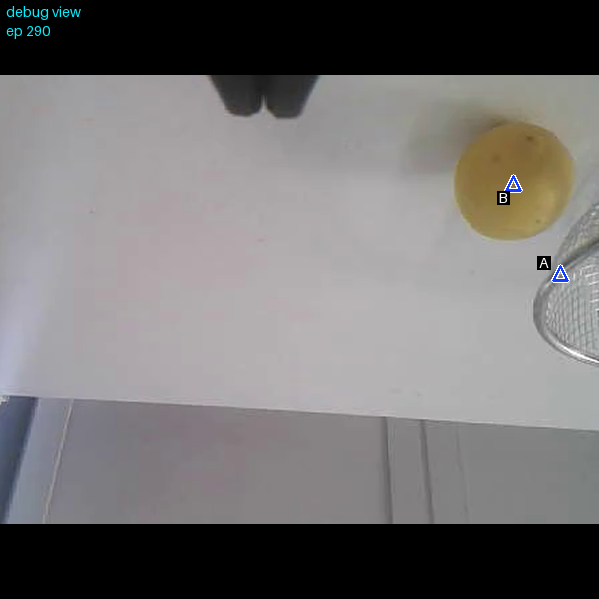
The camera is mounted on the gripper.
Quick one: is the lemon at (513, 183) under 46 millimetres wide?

no

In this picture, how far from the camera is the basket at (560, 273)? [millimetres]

approximately 380 millimetres

